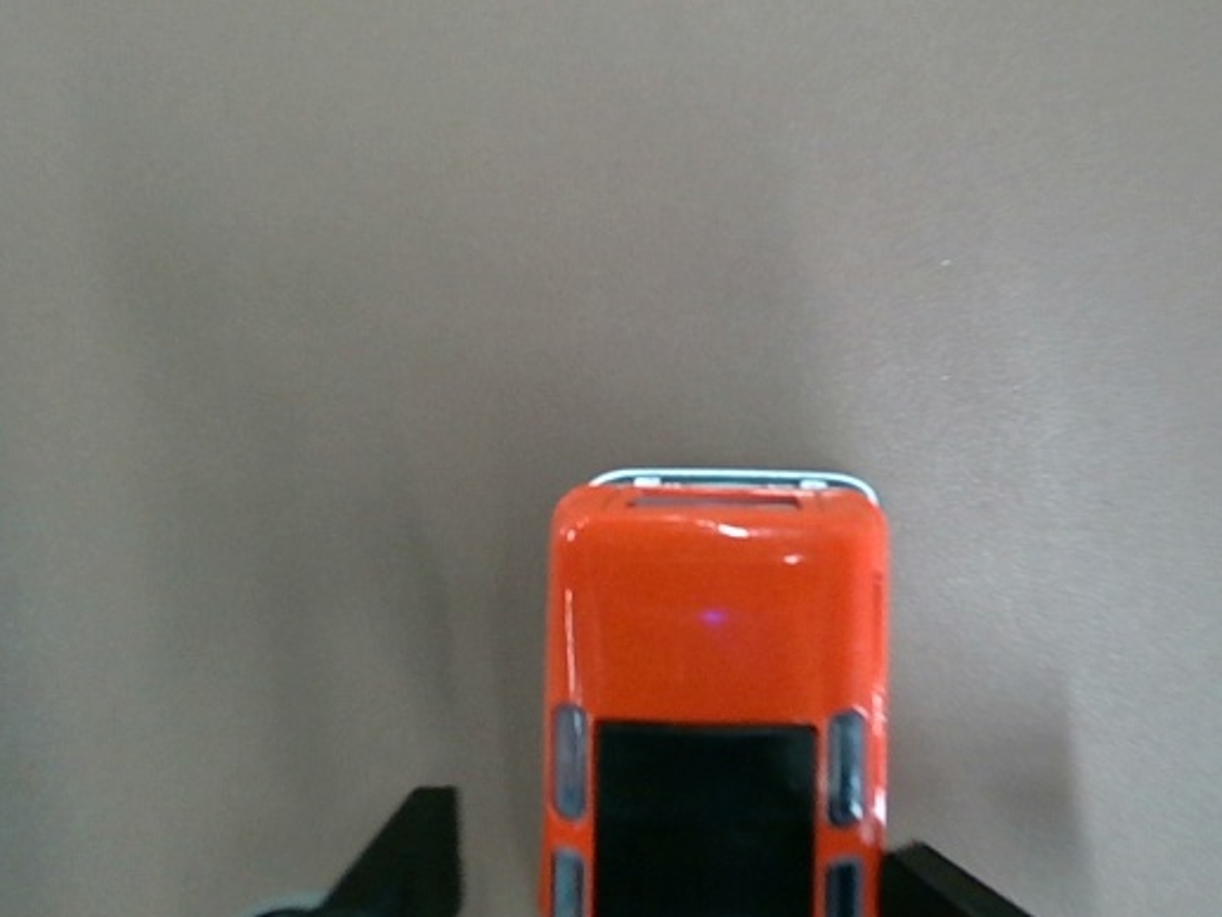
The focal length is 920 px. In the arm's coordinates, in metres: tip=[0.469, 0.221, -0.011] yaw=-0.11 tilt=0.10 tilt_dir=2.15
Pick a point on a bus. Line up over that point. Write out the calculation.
Bus: at (717, 596)
Where the gripper would land: (680, 817)
Gap right in the image ≈ 0.012 m
Gap up in the image ≈ 0.046 m
Image right, in the arm's axes = (cos(yaw), sin(yaw)) = (cos(-0.11), sin(-0.11)) = (0.994, -0.110)
Image up, in the arm's axes = (-sin(yaw), cos(yaw)) = (0.110, 0.994)
Move = gap right * image right + gap up * image up = 0.012 * (0.994, -0.110) + 0.046 * (0.110, 0.994) = (0.017, 0.044) m
New position = tip + move = (0.469, 0.221) + (0.017, 0.044) = (0.486, 0.265) m
Distance to move = sqrt(0.017^2 + 0.044^2) = 0.047 m
Lined up already (within 0.02 m)? 0.047 >= 0.02, so no
